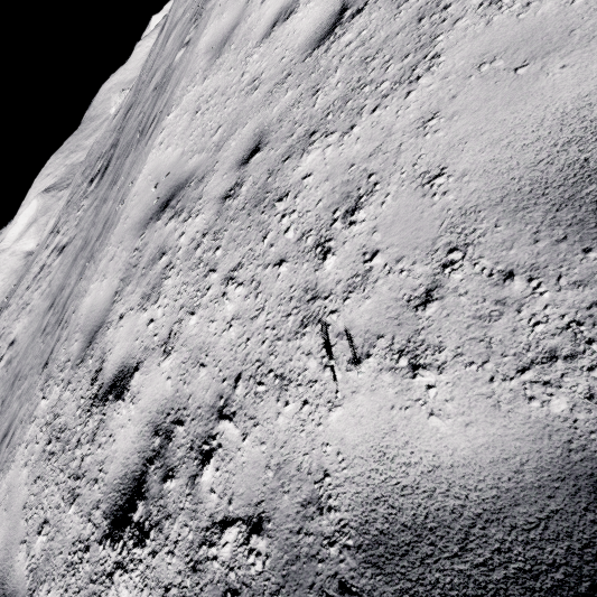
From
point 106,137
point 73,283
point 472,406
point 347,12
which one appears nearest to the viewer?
point 472,406

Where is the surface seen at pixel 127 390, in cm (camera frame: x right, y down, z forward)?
(-143, 76, 292)

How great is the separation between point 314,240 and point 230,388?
0.99 metres

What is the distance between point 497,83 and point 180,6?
17.9 metres

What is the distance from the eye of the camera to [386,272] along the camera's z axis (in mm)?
1655

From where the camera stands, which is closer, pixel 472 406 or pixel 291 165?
pixel 472 406

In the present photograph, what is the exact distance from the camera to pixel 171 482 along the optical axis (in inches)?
84.1

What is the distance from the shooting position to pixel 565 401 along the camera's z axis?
1102 millimetres

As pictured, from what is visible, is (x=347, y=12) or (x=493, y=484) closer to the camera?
(x=493, y=484)

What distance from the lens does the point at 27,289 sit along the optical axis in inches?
717

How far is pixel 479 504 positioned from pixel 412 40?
8.17 ft

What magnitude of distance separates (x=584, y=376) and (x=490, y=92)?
4.23 ft

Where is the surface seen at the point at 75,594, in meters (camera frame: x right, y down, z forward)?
(-1.52, 2.01, 2.39)

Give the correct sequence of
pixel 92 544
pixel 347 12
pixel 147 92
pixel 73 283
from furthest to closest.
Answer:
pixel 147 92 > pixel 73 283 > pixel 347 12 > pixel 92 544

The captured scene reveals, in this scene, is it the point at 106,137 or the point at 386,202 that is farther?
the point at 106,137

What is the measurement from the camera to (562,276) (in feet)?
3.98

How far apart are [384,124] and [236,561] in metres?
2.34

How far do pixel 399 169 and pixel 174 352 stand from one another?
196cm

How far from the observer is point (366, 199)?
189cm

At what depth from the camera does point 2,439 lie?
6.37 metres

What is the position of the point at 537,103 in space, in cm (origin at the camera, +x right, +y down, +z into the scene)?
(95, -78, 148)

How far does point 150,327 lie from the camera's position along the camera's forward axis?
3.03m

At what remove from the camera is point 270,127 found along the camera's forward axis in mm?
2981
